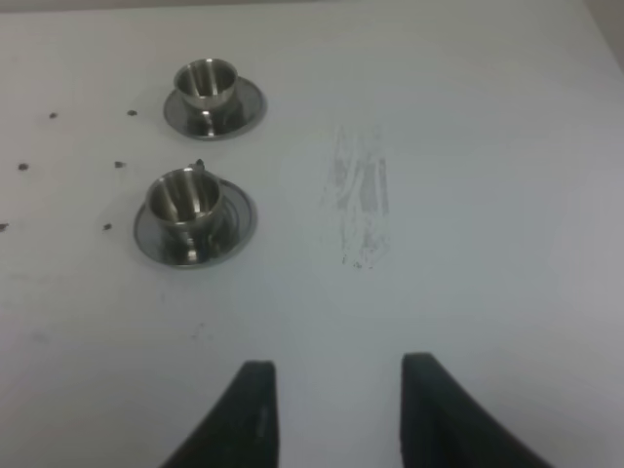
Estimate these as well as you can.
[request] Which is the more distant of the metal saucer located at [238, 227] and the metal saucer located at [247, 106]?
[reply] the metal saucer located at [247, 106]
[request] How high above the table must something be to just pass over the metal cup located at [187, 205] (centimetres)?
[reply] 4.1 centimetres
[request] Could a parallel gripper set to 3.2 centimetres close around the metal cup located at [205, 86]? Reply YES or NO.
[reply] NO
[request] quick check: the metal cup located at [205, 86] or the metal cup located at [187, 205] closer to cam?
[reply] the metal cup located at [187, 205]
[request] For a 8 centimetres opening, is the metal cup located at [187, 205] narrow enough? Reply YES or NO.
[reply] YES
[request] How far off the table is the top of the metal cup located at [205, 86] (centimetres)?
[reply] 4.1 centimetres
